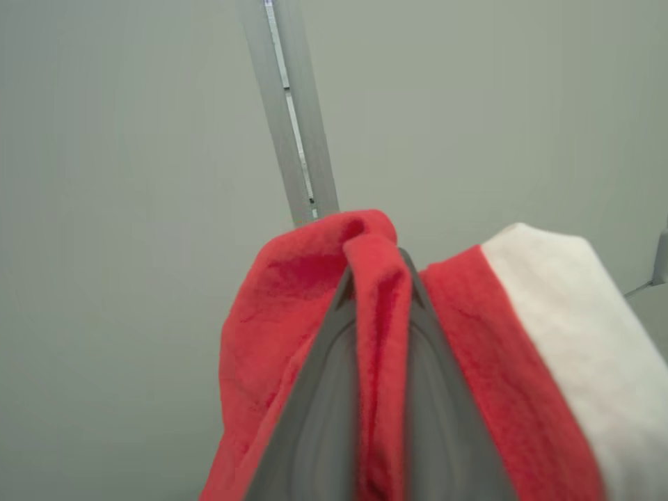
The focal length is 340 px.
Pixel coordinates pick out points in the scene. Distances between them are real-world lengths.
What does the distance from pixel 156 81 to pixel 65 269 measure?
0.841 feet

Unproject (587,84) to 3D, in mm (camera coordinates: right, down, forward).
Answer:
(486, -320, 587)

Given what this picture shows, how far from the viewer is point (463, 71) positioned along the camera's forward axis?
1.679ft

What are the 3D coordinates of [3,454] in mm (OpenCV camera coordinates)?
(-461, 286, 495)

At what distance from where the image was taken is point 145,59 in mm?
394

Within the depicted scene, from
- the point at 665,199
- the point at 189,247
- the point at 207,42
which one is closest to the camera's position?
the point at 207,42

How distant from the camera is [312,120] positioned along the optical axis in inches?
18.46

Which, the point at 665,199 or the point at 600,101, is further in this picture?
the point at 665,199

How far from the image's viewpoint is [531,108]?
22.37 inches

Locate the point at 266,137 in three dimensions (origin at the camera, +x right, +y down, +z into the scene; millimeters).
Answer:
(-90, -152, 461)

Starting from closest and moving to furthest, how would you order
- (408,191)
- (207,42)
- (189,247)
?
(207,42) → (189,247) → (408,191)

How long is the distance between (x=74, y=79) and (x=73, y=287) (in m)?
0.248

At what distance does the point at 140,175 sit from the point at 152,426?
1.260 ft

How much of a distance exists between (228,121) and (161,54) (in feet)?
0.326

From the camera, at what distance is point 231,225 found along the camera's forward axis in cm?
48.6

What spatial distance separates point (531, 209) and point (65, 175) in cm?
74.1

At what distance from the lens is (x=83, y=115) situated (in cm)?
39.5

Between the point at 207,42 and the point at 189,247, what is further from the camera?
the point at 189,247

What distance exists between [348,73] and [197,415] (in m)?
0.572

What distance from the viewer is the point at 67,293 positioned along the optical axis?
1.491ft

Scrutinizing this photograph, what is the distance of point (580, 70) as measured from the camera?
1.877ft

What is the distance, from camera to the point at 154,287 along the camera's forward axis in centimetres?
48.4

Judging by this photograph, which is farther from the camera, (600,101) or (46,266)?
(600,101)
